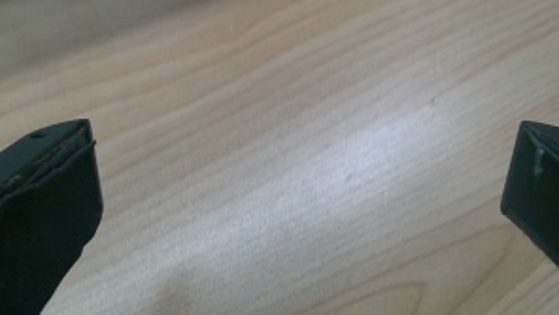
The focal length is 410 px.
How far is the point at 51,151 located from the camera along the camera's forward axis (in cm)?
7.5

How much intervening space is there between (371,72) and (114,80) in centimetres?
10.7

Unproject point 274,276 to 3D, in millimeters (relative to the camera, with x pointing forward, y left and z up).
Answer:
(133, 2, -38)

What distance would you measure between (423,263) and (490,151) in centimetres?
5.3

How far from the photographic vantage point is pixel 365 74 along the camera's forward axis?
0.565ft

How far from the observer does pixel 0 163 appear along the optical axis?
69 millimetres

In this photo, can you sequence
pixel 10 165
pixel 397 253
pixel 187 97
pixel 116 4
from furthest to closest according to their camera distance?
pixel 116 4 > pixel 187 97 > pixel 397 253 > pixel 10 165

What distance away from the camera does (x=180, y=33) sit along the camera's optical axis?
18.1cm

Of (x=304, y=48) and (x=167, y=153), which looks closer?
(x=167, y=153)

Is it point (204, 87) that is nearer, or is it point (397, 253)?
point (397, 253)

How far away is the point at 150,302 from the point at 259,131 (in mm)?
71

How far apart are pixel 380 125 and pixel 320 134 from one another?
24mm

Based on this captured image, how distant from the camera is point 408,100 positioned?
16.6 centimetres

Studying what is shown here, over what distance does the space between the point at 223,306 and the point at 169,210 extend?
0.037 meters

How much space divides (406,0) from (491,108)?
0.067 meters

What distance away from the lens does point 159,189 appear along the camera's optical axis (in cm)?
14.6

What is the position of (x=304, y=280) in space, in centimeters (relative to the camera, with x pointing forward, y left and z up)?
(13.3, -0.8, -3.9)

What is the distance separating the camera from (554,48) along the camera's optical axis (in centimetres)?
18.2

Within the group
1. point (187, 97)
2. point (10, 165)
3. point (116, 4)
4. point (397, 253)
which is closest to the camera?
point (10, 165)

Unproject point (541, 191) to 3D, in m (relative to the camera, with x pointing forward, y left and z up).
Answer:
(0.079, -0.050, -0.006)

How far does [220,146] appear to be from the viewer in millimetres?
154

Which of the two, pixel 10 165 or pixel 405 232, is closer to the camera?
pixel 10 165

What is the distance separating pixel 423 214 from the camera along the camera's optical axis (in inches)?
5.67
